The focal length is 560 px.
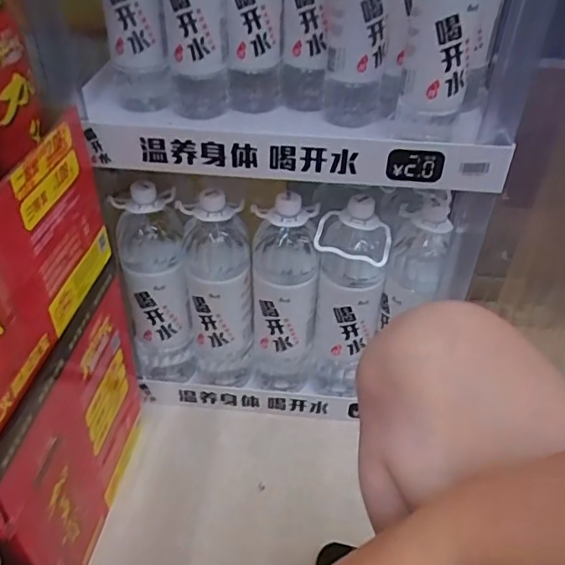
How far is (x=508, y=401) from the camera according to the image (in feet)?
1.184

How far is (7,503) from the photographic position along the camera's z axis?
456mm

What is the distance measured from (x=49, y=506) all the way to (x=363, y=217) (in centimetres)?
46.9

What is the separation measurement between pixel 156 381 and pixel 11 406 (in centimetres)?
42.0

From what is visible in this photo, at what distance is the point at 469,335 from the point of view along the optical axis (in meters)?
0.381

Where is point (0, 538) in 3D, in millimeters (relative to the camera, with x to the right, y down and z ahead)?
(-238, 216, 470)

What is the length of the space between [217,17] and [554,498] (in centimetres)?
54.5

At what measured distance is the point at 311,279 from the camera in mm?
718

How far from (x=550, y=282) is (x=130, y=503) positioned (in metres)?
0.636

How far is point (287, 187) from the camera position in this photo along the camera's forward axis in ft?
2.214

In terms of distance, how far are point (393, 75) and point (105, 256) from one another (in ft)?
1.319

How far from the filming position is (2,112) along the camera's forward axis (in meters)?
0.453

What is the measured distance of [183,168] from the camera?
60.8 centimetres

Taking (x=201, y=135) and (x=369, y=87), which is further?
(x=369, y=87)

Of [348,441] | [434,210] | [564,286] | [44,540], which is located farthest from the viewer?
[348,441]

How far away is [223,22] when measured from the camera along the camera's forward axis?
0.611 m

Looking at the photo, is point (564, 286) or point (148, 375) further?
point (148, 375)

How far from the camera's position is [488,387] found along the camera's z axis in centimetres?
36.3

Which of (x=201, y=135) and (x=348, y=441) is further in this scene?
(x=348, y=441)

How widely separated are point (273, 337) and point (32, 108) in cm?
43.1

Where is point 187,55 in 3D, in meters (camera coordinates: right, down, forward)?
(-0.105, -0.251, 0.617)

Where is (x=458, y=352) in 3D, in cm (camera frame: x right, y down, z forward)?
(11.7, 4.6, 36.9)

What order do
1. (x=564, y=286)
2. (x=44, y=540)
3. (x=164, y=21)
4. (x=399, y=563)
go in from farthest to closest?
(x=564, y=286) → (x=164, y=21) → (x=44, y=540) → (x=399, y=563)
